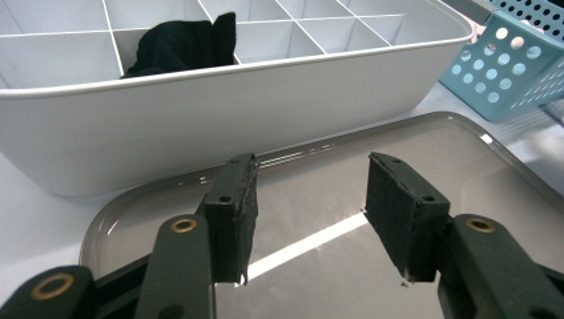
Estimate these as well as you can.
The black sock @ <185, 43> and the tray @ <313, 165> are 11.0cm apart.
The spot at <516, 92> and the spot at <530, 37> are 4.5cm apart.
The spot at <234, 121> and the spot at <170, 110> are 3.6cm apart.
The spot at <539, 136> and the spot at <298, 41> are 25.6cm apart.
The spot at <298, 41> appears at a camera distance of 21.4cm.
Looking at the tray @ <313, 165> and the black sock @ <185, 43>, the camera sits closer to the black sock.
